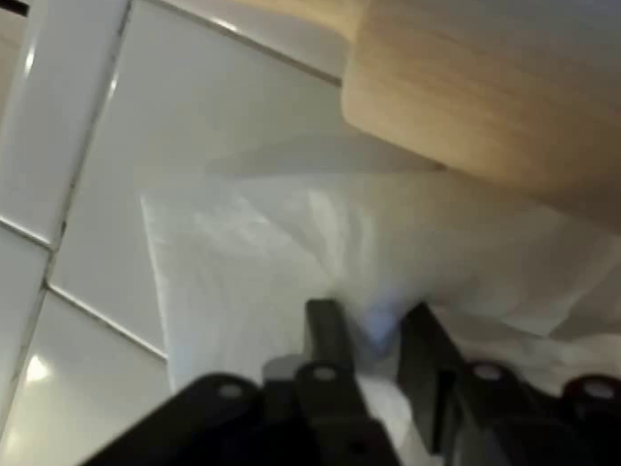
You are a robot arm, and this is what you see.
From this vantage point, how far off is the tissue at (240, 276)?
around 19.0cm
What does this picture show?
A black robot gripper is at a thin, wrinkled white sheet, like a tissue, lying on white tiles beside a rounded wooden object that looks like a rolling pin.
distance camera the surface at (502, 248)
around 17.4cm
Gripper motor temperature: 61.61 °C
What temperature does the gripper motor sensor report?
The gripper motor temperature is 61.61 °C.
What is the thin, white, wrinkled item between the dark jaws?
A tissue or thin paper sheet
the depth at the surface at (136, 464)?
around 9.6cm
